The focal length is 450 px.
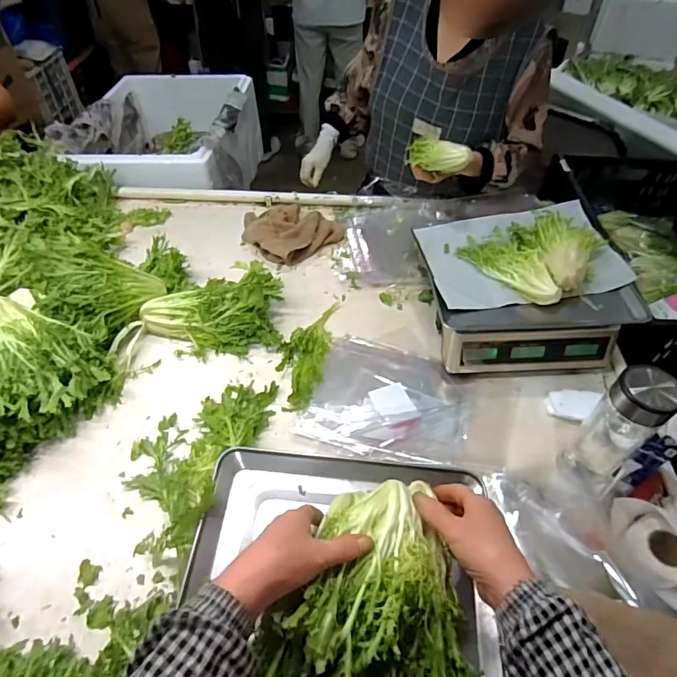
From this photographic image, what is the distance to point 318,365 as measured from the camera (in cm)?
78.6

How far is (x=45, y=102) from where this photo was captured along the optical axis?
1.88m

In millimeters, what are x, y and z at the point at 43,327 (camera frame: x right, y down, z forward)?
(-462, -18, 711)

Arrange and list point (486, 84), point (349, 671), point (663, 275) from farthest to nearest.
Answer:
point (663, 275)
point (486, 84)
point (349, 671)

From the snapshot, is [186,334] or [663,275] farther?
[663,275]

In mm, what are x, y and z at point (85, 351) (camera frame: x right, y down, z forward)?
(-405, 22, 727)

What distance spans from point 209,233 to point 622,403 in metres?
0.86

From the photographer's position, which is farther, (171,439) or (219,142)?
(219,142)

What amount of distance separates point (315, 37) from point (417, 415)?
2.38 metres

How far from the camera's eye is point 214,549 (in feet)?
1.64

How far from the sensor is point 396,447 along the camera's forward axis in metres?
0.68

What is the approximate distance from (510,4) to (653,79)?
124.0cm

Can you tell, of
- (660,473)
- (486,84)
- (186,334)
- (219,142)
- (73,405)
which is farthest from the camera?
(219,142)

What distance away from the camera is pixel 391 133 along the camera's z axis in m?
1.02

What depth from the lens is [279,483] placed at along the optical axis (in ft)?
1.82

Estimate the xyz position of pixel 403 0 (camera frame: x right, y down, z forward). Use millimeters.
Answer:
(134, -701, 942)

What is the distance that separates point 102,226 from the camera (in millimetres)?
1015

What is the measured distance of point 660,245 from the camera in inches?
43.64

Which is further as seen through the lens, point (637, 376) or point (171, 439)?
point (171, 439)

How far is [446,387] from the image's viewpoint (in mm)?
773

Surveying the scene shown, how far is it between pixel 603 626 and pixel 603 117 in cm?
139.5

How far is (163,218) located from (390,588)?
0.96m

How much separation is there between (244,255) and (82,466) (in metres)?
0.52
